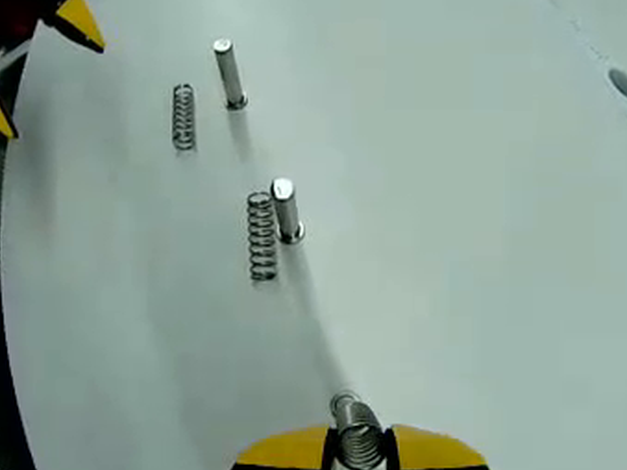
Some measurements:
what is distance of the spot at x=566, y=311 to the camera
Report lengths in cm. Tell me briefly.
The range from the camera to the spot at x=566, y=311 is 21.5 centimetres.

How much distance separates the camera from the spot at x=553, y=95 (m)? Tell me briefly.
The camera sees the spot at x=553, y=95 at a depth of 0.279 metres.

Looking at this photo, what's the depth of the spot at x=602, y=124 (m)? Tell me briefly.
From the lens, the spot at x=602, y=124 is about 0.270 metres away.

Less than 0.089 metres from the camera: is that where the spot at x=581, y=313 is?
No

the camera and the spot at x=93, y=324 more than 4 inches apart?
Yes

